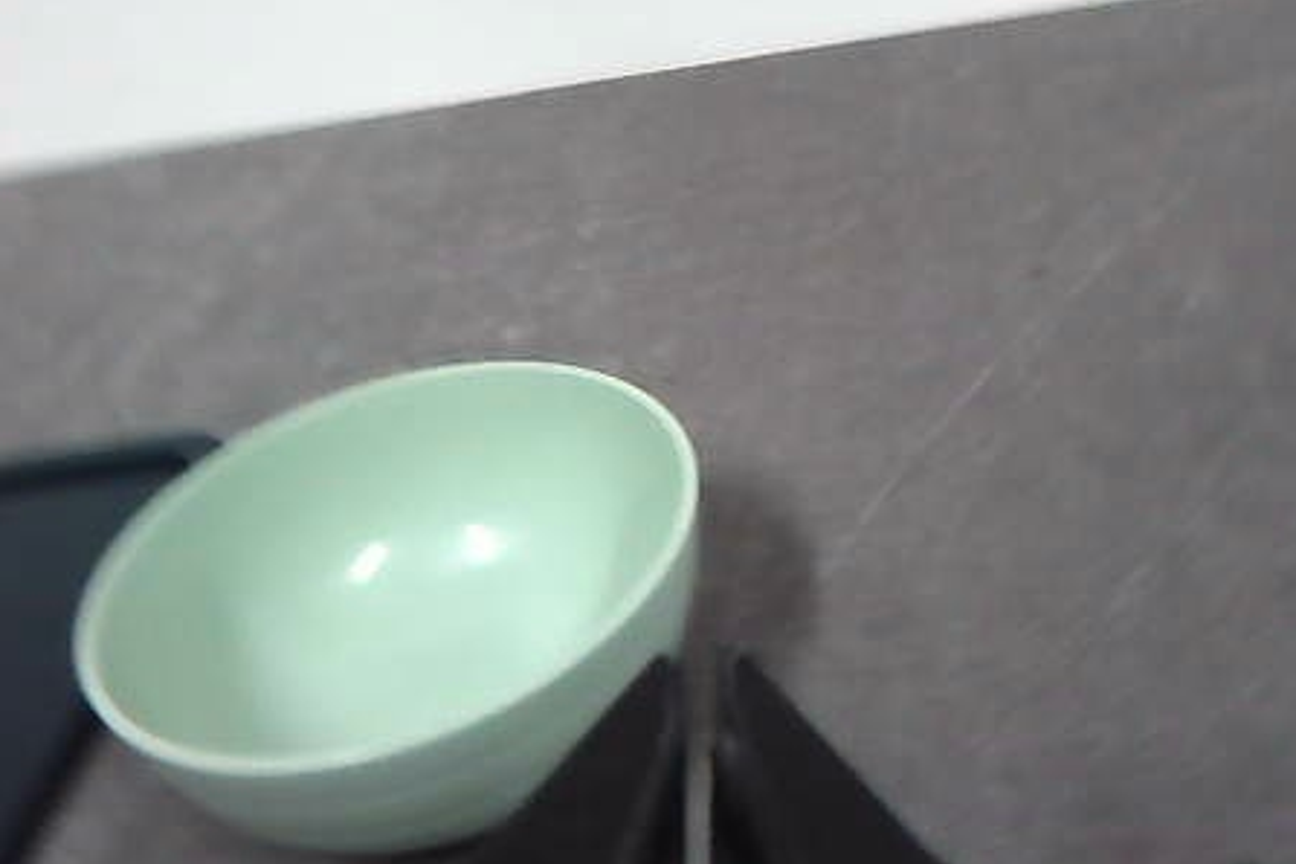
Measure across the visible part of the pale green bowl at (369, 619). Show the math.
Physical span ≈ 13.7 cm
Edges: (191, 796), (609, 378)
Apparent span = √((609 - 191)² + (796 - 378)²) = 591 px
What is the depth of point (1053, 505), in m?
0.341
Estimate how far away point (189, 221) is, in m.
0.638
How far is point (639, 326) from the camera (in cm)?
46.6
